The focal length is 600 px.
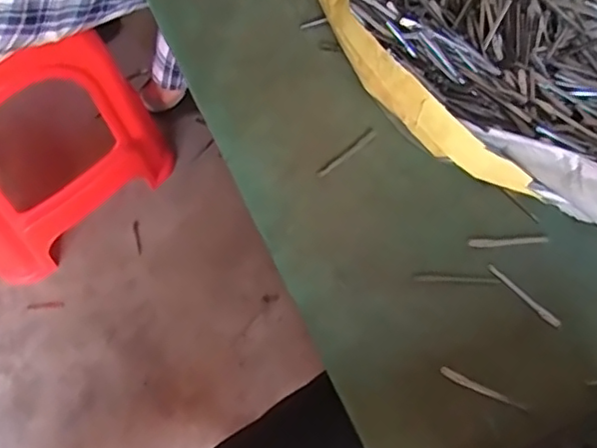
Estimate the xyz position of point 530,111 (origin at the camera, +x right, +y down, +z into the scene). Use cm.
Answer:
(19.9, -9.6, 51.4)

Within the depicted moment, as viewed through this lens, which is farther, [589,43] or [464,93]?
[589,43]

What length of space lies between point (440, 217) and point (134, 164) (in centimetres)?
70.0

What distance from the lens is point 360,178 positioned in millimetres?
517

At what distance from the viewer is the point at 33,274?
107.8cm

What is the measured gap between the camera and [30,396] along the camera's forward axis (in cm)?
102.0

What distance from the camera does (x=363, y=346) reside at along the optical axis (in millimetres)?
453

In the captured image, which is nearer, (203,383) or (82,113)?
(203,383)

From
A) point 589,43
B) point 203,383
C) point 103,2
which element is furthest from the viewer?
point 203,383

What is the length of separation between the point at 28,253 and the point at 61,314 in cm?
12.7

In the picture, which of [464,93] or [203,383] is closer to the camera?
[464,93]

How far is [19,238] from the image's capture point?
1012 mm

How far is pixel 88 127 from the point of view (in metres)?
1.203

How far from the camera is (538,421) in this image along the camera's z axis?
1.405ft

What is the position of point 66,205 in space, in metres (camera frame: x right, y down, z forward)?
(-0.390, -0.031, 1.007)

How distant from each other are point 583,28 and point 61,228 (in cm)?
84.0

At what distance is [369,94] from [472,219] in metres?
0.146

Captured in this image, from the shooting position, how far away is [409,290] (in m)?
0.476

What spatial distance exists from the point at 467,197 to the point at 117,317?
0.769 meters

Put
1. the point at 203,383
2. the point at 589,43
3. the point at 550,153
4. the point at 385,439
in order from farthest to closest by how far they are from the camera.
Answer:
the point at 203,383 > the point at 589,43 > the point at 550,153 > the point at 385,439

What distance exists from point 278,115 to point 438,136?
5.87 inches

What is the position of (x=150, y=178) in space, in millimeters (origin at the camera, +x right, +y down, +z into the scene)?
(-275, -84, 1111)

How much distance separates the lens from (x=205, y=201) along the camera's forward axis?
3.714 ft
